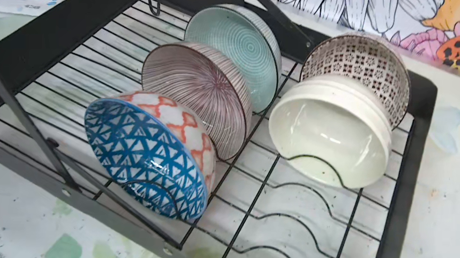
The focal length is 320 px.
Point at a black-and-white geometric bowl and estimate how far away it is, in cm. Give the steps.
Pixel: (361, 63)
Edges: (315, 47), (409, 96)
Apparent size = sqrt((409 - 315)**2 + (96 - 47)**2) = 106 px
Physical size ~ 10.2 cm
Distance from the camera = focal length * physical size / apparent size = 320 * 10.2 / 106 = 30.8 cm
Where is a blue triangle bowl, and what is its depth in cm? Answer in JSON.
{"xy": [144, 158], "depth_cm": 30.7}
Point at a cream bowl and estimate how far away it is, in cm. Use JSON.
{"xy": [329, 143], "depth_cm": 33.1}
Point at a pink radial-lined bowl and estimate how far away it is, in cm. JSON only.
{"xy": [197, 88], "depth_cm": 33.8}
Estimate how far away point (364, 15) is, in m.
0.511
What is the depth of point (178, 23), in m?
0.454
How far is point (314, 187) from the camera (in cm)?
34.2
